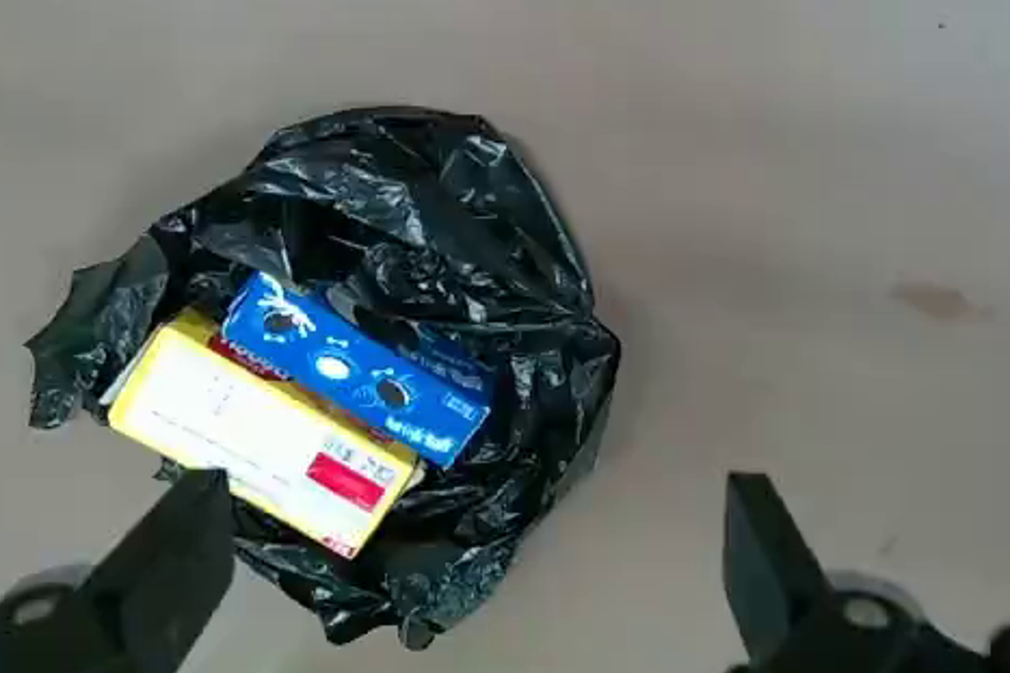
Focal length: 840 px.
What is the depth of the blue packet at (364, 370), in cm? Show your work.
Physical size ≈ 17.9 cm
Opposite edges: (235, 303), (479, 430)
Size in the image = √((479 - 235)² + (430 - 303)²) = 275 px
Distance from the camera = focal length · physical size / size in the image = 840 · 17.9 / 275 = 54.7 cm
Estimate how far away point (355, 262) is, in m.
0.481
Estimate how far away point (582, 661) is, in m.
0.675
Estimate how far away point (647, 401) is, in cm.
61.5
